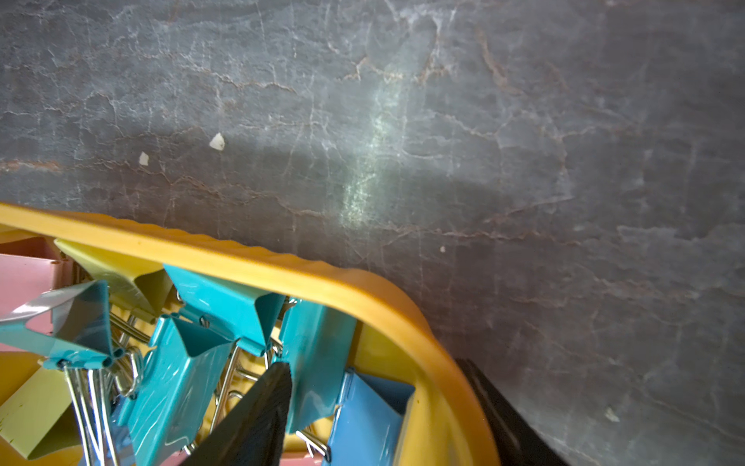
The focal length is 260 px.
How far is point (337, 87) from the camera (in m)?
0.13
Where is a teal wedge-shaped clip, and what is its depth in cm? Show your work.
Pixel: (161, 418)
Endpoints: (140, 383), (205, 411)
Apparent size = sqrt((205 - 140)^2 + (411 - 383)^2) = 71 px
Real size ≈ 3.0 cm
Depth = focal length * real size / apparent size = 260 * 3.0 / 71 = 11.0 cm
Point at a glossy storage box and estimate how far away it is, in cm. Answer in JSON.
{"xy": [425, 367], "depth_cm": 6.3}
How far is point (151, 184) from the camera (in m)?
0.15
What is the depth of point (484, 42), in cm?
11.7
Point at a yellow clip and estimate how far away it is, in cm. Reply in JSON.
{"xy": [138, 279], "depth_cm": 12.4}
